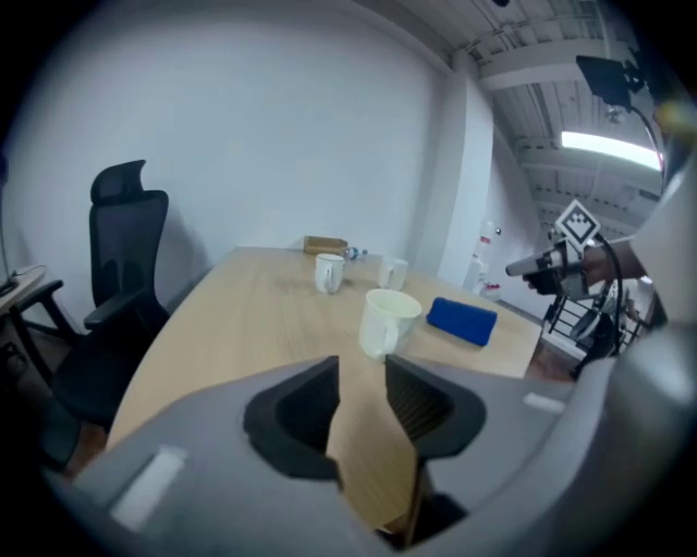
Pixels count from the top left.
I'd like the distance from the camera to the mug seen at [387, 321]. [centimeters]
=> 21.4 centimeters.
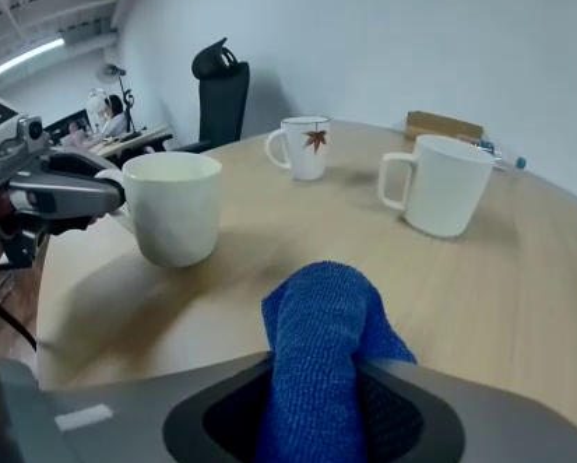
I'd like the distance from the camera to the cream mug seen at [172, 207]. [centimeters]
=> 16.3 centimeters.
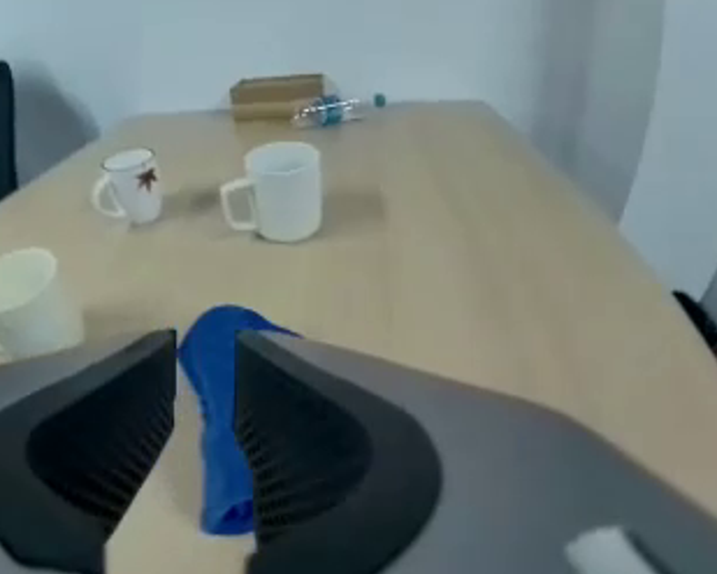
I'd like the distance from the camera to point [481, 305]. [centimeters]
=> 35.3 centimeters.
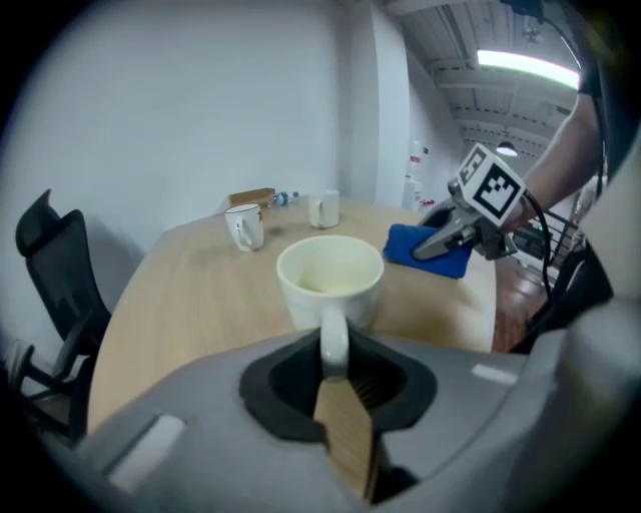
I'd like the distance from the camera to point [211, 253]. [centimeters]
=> 31.3 centimeters.
